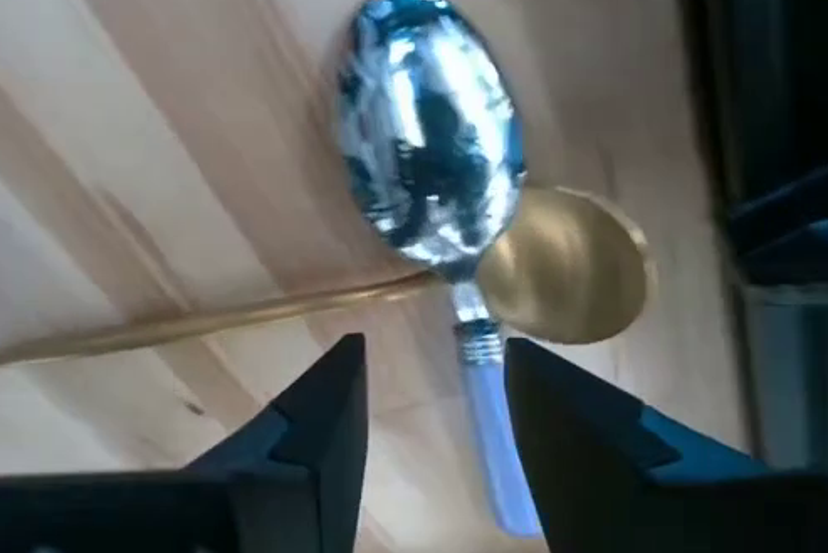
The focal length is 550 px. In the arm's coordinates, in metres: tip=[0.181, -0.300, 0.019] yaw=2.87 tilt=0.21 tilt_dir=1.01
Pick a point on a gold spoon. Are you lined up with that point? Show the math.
Gold spoon: at (565, 271)
Spot straight below the gripper: (449, 300)
Offset right in the picture ~ 0.025 m
Offset up in the picture ~ 0.009 m
Picture right, in the arm's axes = (cos(yaw), sin(yaw)) = (cos(2.87), sin(2.87)) = (-0.963, 0.268)
Picture up, in the arm's axes = (-sin(yaw), cos(yaw)) = (-0.268, -0.963)
Move = offset right * picture right + offset up * picture up = 0.025 * (-0.963, 0.268) + 0.009 * (-0.268, -0.963) = (-0.026, -0.002) m
Goal = tip + move = (0.181, -0.300) + (-0.026, -0.002) = (0.155, -0.302) m
Length of the move = sqrt((-0.026)**2 + (-0.002)**2) = 0.026 m
Lined up (within 0.02 m)? 0.026 >= 0.02, so no
